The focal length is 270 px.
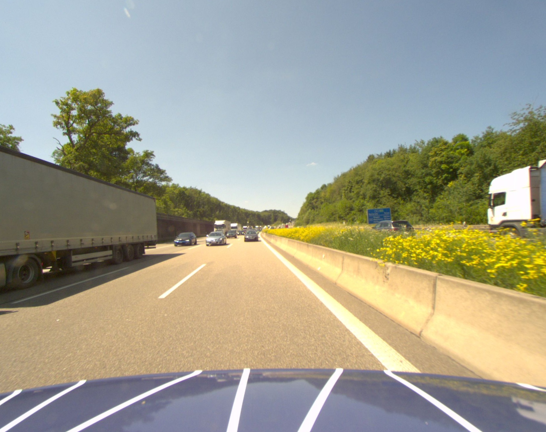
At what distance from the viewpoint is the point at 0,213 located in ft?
21.8

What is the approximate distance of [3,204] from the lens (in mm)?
6804

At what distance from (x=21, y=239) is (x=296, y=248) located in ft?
36.3

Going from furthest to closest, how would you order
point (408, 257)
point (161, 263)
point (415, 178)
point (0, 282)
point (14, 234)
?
point (415, 178) → point (161, 263) → point (14, 234) → point (0, 282) → point (408, 257)

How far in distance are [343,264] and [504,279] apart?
396cm

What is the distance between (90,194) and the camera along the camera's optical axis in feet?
35.8

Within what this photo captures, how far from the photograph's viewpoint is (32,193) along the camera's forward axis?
25.5 ft

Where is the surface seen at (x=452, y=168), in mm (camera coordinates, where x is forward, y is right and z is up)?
(54928, 32717, 8510)

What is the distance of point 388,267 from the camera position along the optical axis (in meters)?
5.15

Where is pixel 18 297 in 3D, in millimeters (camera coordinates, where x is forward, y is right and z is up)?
(6869, -7128, -2283)

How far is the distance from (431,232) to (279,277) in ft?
39.6

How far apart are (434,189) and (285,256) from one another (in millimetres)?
53715

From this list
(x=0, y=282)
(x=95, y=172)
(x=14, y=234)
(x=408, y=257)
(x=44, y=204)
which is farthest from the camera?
(x=95, y=172)

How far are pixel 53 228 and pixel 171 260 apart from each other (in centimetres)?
701

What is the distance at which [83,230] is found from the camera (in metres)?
10.3

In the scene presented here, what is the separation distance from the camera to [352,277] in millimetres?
6502

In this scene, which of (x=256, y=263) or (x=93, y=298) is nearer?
(x=93, y=298)

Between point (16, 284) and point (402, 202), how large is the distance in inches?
2491

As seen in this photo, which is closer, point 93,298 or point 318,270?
point 93,298

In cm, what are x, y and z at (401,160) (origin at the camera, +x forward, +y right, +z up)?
(7328, 3165, 1356)

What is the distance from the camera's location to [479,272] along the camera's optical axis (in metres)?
3.56

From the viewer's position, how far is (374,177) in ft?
228

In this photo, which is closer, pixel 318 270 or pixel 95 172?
pixel 318 270
